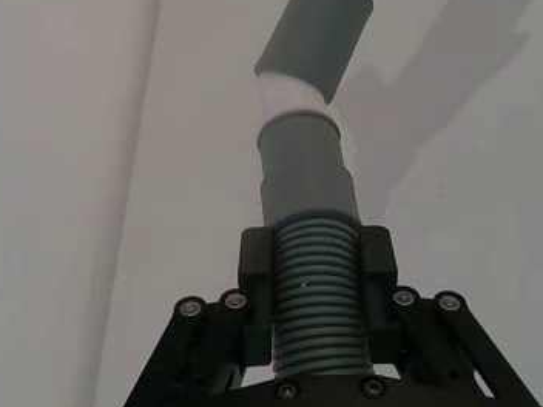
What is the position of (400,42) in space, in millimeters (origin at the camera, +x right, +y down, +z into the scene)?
(69, -86, 319)

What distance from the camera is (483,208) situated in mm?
250

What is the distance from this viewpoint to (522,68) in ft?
0.889

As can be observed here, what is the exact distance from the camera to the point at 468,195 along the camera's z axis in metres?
0.257

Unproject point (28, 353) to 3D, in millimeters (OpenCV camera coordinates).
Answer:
(-142, 88, 363)

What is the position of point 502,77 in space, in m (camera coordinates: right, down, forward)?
(0.107, -0.058, 0.275)

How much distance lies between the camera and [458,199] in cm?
25.7

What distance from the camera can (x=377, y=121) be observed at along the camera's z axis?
30.3 cm

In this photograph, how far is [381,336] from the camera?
14.5cm

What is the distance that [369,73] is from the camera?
321mm

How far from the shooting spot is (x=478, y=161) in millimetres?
260

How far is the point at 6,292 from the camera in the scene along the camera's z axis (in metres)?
0.360
